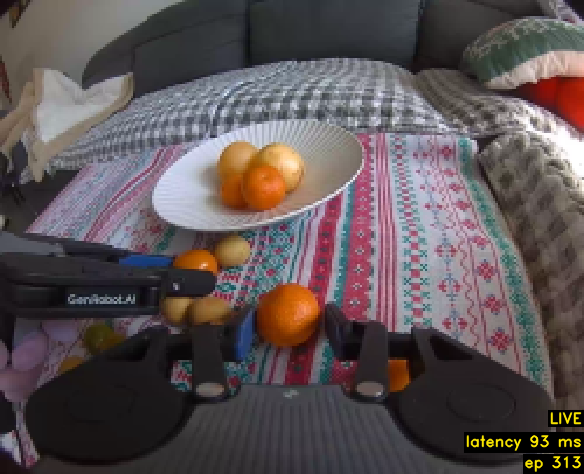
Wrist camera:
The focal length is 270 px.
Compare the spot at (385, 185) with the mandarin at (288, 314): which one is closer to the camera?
The mandarin at (288, 314).
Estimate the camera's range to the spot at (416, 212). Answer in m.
Approximately 0.219 metres.
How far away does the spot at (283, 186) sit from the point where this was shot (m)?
Approximately 0.221 metres.
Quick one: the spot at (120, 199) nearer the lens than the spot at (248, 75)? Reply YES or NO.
YES.
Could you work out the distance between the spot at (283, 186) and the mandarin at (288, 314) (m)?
Approximately 0.119 metres.
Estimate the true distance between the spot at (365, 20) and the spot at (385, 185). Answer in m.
Approximately 0.686 metres.
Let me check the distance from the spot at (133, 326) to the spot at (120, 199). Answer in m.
Approximately 0.234 metres.
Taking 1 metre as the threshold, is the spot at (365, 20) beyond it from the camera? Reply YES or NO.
NO.
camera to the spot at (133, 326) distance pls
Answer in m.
Approximately 0.176 metres.
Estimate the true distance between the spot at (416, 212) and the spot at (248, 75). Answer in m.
Approximately 0.629 metres.
